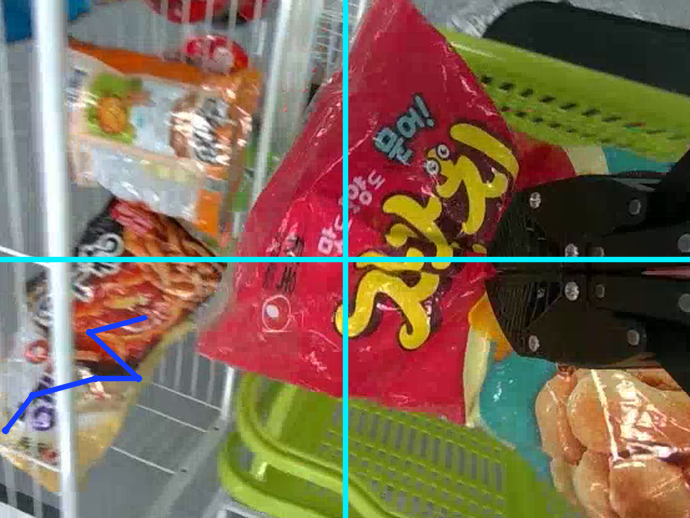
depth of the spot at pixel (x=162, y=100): 44.6 centimeters
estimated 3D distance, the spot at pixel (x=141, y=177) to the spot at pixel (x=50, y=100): 25.3 centimeters
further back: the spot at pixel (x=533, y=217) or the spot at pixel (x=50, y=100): The spot at pixel (x=50, y=100)
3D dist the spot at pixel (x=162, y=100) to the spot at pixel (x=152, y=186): 8.3 centimeters
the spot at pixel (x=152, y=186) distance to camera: 47.5 centimeters
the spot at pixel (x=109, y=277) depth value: 50.4 centimeters
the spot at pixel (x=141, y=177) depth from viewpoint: 47.2 centimeters
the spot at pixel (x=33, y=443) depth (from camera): 51.2 centimeters
